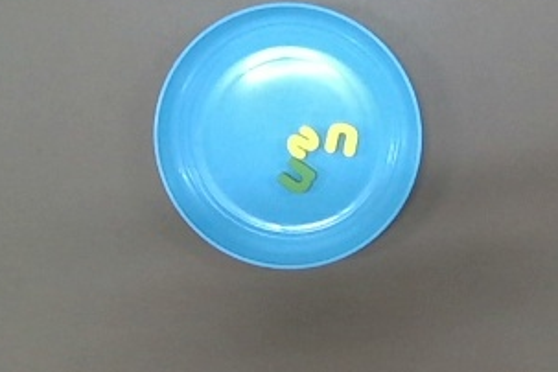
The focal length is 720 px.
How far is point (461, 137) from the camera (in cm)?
54.4
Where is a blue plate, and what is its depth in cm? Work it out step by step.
Position in the image: (288, 118)
Edge pixels: (155, 136), (420, 136)
Size in pixels = 420 − 155 = 265 px
Real size ≈ 19.6 cm
Distance from the camera = focal length × real size ÷ size in pixels = 720 × 19.6 ÷ 265 = 53.3 cm
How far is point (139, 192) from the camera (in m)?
0.558
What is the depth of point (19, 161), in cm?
55.9
